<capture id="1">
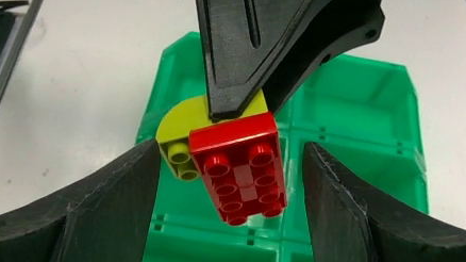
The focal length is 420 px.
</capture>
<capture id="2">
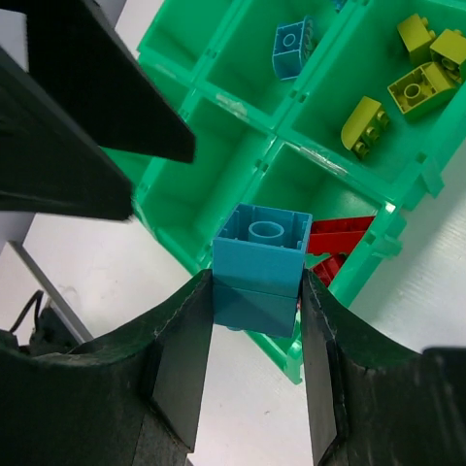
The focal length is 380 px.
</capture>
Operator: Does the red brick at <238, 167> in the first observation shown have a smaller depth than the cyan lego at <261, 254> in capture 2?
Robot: nope
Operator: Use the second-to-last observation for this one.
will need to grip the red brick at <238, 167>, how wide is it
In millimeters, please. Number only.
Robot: 31
